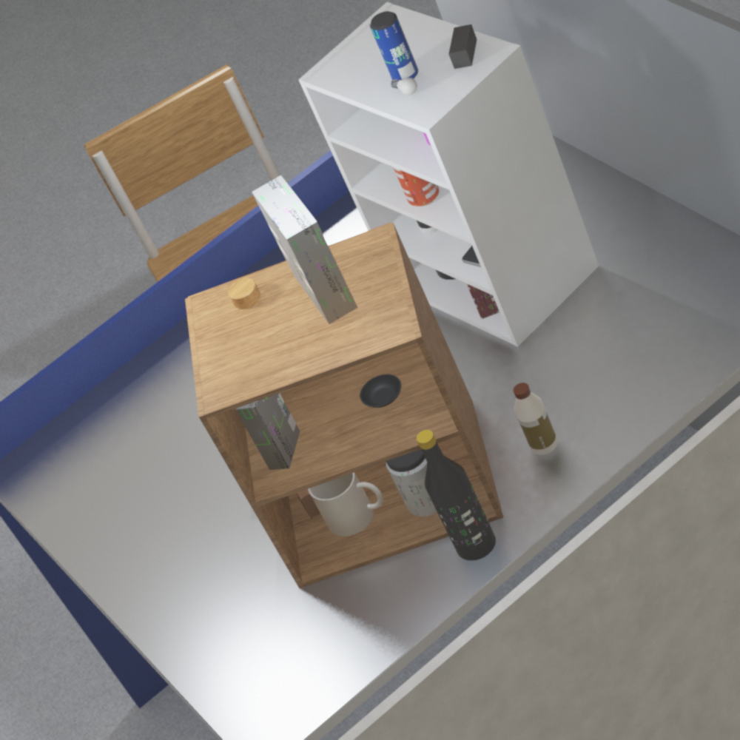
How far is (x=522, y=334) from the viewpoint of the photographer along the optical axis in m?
3.948

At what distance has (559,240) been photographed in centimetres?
392.3

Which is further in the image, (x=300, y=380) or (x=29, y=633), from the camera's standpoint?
(x=29, y=633)

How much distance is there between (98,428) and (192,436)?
24.0 centimetres

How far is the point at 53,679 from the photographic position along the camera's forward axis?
496.4cm

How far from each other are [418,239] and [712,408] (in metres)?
0.992

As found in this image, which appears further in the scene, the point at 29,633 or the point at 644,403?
the point at 29,633

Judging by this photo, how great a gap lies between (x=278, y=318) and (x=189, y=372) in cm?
78.3

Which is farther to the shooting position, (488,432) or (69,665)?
(69,665)

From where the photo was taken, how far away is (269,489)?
11.640 feet

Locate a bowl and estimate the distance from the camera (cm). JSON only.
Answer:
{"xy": [380, 391], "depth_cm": 362.1}

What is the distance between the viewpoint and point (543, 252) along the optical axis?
390.4cm

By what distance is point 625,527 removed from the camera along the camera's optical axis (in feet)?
10.687

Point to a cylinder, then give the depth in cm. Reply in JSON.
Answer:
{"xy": [244, 293], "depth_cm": 352.3}

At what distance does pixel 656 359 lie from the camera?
380.0 centimetres

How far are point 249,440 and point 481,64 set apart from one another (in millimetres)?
812

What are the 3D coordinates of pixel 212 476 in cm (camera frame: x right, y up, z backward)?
(-31.6, -21.4, -398.9)

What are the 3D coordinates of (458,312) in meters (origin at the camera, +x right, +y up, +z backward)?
(0.180, 0.117, -4.059)

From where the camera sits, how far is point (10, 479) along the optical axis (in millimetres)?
4191
